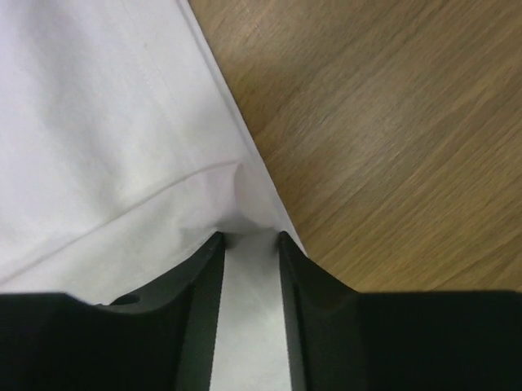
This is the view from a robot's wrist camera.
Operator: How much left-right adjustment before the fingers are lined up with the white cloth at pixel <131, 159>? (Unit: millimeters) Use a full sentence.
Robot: Compared with the fingertips, the white cloth at pixel <131, 159> sits off to the side by 50 mm to the left.
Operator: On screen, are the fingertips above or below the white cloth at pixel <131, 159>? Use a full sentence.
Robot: The fingertips appear below the white cloth at pixel <131, 159> in the photo.
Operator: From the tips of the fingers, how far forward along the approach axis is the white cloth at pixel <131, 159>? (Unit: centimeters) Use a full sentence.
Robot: Along the gripper's pointing direction, the white cloth at pixel <131, 159> lies ahead of the fingertips by 2.0 cm.
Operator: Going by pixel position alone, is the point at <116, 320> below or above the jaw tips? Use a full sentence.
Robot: In the photo, the point at <116, 320> is below the jaw tips.
